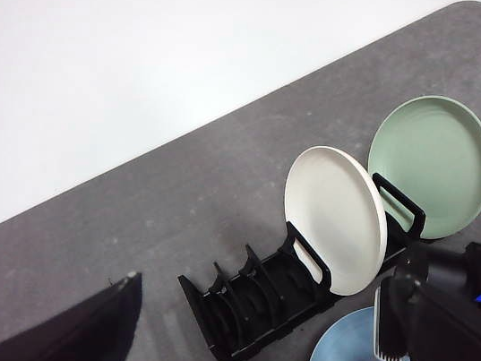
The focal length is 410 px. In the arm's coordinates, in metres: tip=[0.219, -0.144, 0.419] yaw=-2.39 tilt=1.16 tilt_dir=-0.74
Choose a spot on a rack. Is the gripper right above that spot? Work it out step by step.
Rack: pixel (244, 318)
Going straight down, the gripper lands: below the image
Error right in the image: about -0.100 m
Error up in the image: about 0.206 m
Image right, in the arm's axes = (cos(yaw), sin(yaw)) = (cos(-2.39), sin(-2.39)) = (-0.731, -0.683)
Image up, in the arm's axes = (-sin(yaw), cos(yaw)) = (0.683, -0.731)
Move = error right * image right + error up * image up = -0.100 * (-0.731, -0.683) + 0.206 * (0.683, -0.731) = (0.214, -0.082) m
Target = tip + move = (0.219, -0.144) + (0.214, -0.082) = (0.433, -0.226) m
Distance to move = sqrt(0.214^2 + (-0.082)^2) = 0.229 m
Lined up (within 0.02 m)? 0.229 >= 0.02, so no
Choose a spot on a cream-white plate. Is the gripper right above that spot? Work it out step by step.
Cream-white plate: pixel (333, 219)
Going straight down, the gripper lands: below the image
Error right in the image: about 0.036 m
Error up in the image: about 0.308 m
Image right, in the arm's axes = (cos(yaw), sin(yaw)) = (cos(-2.39), sin(-2.39)) = (-0.731, -0.683)
Image up, in the arm's axes = (-sin(yaw), cos(yaw)) = (0.683, -0.731)
Move = error right * image right + error up * image up = 0.036 * (-0.731, -0.683) + 0.308 * (0.683, -0.731) = (0.184, -0.250) m
Target = tip + move = (0.219, -0.144) + (0.184, -0.250) = (0.403, -0.394) m
Distance to move = sqrt(0.184^2 + (-0.250)^2) = 0.310 m
Lined up (within 0.02 m)? 0.310 >= 0.02, so no
